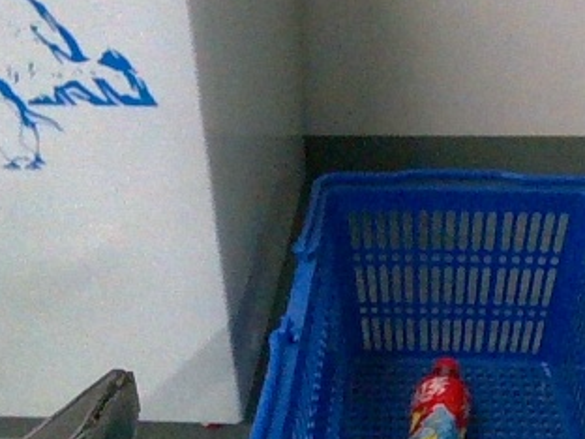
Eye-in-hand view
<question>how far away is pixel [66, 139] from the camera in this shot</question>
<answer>606 millimetres</answer>
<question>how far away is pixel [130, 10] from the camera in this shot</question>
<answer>549 millimetres</answer>
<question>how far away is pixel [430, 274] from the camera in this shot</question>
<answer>852 millimetres</answer>
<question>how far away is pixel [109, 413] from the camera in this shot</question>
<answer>92 millimetres</answer>
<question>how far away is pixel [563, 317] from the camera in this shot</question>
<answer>835 millimetres</answer>
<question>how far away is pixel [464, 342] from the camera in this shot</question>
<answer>887 millimetres</answer>
